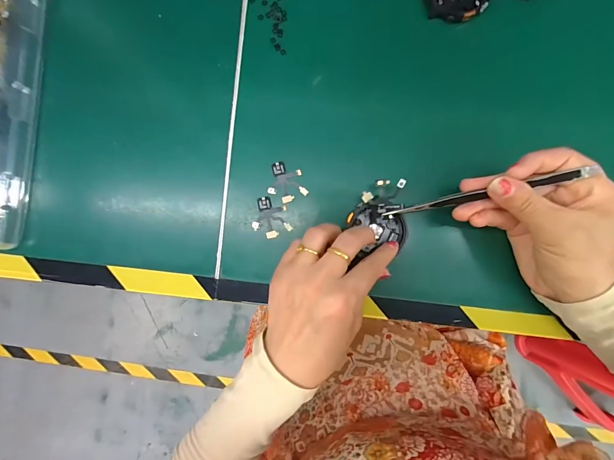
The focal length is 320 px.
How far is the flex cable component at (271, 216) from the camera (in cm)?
27.2
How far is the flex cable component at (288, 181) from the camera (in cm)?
27.1
